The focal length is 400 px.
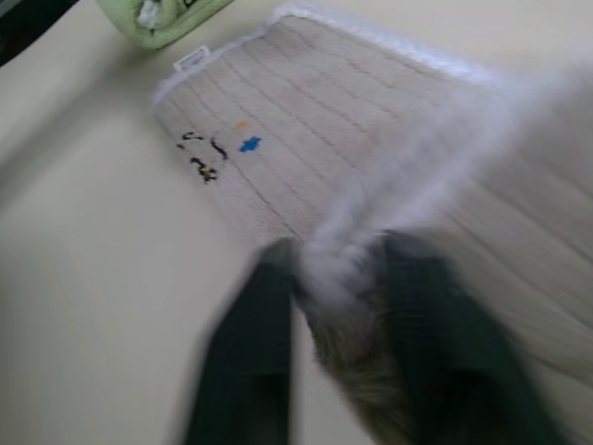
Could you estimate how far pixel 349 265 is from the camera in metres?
0.094

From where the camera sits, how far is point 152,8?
298 mm

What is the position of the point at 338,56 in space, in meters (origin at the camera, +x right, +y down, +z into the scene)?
(0.021, -0.084, 0.203)

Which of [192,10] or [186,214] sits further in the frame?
[192,10]

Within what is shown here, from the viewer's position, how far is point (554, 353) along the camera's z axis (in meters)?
0.079

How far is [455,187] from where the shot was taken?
0.333ft

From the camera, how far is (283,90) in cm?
20.6

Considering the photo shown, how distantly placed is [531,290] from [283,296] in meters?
0.054

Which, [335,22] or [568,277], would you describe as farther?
[335,22]

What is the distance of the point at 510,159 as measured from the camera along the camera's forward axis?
101 mm

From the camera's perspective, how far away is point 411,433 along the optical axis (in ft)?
0.233

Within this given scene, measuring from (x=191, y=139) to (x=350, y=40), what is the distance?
0.327ft

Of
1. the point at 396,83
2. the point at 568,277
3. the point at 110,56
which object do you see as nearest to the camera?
the point at 568,277

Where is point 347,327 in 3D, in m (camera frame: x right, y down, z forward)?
(0.011, 0.024, 0.090)

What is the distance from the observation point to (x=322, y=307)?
3.60 inches

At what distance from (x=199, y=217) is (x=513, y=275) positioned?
13.4cm

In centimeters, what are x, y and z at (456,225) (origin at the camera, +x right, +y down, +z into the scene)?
(3.9, 0.1, 9.7)

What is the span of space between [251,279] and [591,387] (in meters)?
0.068

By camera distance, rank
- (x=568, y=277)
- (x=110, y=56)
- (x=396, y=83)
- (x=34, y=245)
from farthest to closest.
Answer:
(x=110, y=56)
(x=34, y=245)
(x=396, y=83)
(x=568, y=277)

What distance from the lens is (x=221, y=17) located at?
300 mm

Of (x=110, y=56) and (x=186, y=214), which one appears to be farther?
(x=110, y=56)

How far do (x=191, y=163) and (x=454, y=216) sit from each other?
14.9 centimetres
